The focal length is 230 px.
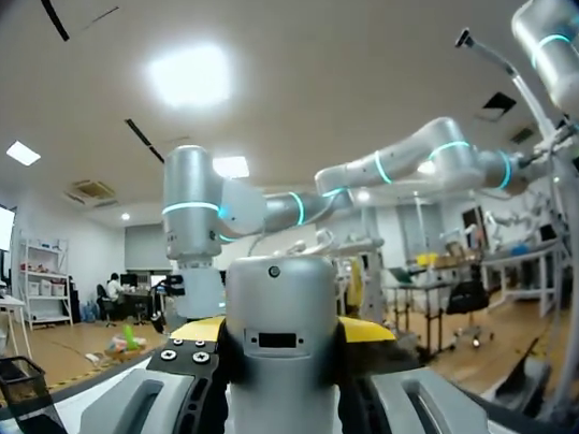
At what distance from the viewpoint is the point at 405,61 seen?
1.565 m

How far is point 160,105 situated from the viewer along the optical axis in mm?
1839

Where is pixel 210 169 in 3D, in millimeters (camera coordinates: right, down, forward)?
(-136, -82, 368)

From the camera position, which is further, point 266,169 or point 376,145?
point 266,169

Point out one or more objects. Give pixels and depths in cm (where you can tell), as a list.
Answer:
- black mesh holder [15, 394]
- inspection probe [281, 386]: 6.9 cm

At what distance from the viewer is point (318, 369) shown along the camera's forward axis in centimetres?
7.4

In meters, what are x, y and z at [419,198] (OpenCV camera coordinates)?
(2.804, -0.417, 4.344)

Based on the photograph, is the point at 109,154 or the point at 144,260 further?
the point at 144,260

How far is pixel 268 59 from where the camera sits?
1.593m

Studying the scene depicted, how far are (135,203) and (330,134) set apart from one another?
3900 millimetres

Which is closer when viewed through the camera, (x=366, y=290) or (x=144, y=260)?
(x=366, y=290)

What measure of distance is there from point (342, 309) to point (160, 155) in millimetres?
4265

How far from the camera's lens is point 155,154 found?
259.9cm

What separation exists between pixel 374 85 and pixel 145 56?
2146 mm

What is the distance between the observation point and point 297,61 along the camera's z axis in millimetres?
1642

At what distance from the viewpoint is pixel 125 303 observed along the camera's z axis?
3858 millimetres

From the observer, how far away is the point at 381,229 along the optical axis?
4636mm

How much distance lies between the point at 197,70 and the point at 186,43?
0.271m
